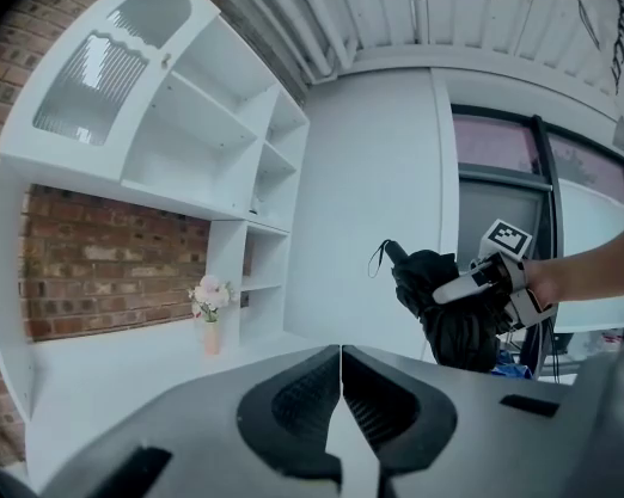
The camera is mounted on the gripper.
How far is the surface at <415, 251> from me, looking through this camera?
0.896 meters

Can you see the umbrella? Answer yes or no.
yes

